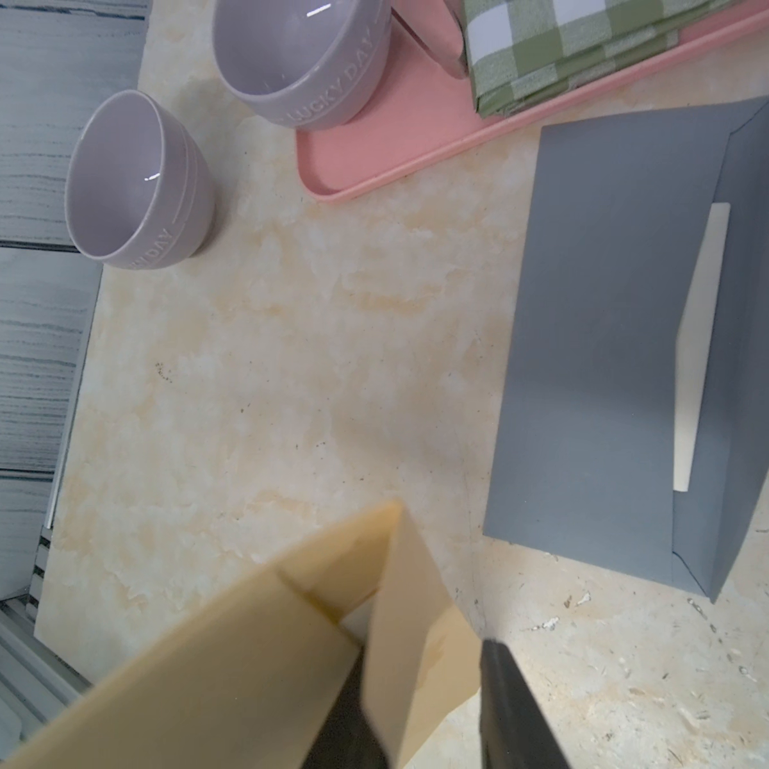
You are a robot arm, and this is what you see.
### How big is the gap between the gripper tips and the white card at pixel column 701, row 347?
186 mm

